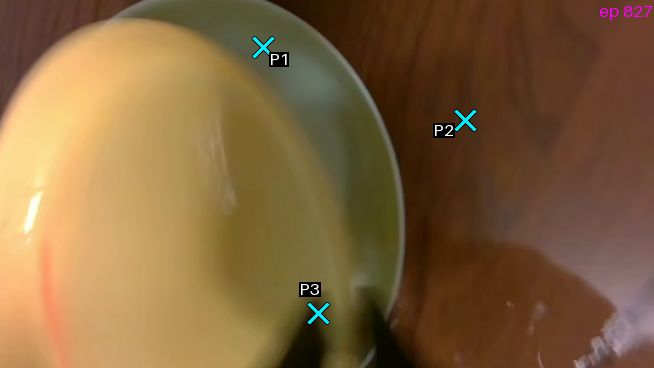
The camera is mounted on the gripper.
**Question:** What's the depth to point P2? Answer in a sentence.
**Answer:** The distance between the lens and point P2 is 0.137 metres.

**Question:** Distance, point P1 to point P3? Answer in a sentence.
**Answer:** The actual distance between point P1 and point P3 is close to 0.107 metres.

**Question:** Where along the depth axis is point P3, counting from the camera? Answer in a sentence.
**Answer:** Looking through the camera, point P3 is about 0.079 metres away.

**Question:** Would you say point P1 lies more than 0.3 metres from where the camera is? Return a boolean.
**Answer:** false

